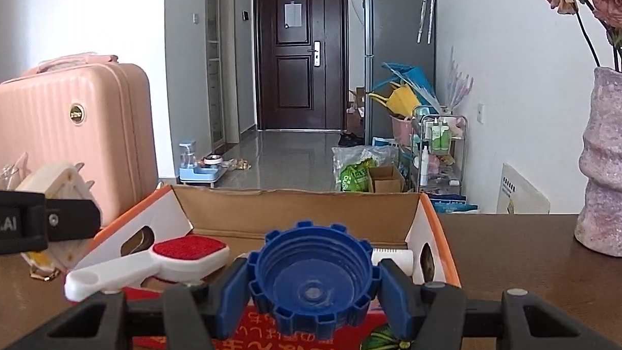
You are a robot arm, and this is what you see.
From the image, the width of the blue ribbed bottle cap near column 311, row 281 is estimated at 5 cm.
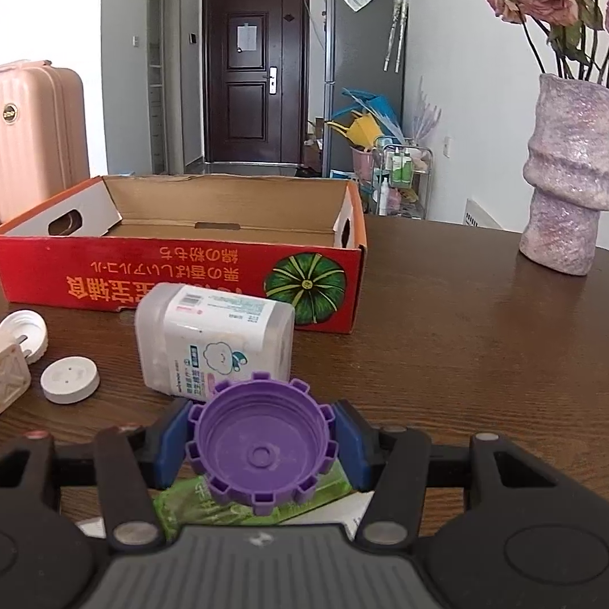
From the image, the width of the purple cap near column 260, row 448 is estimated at 5 cm.
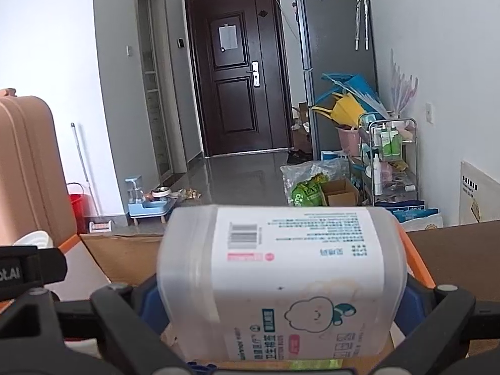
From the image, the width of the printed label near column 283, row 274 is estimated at 5 cm.
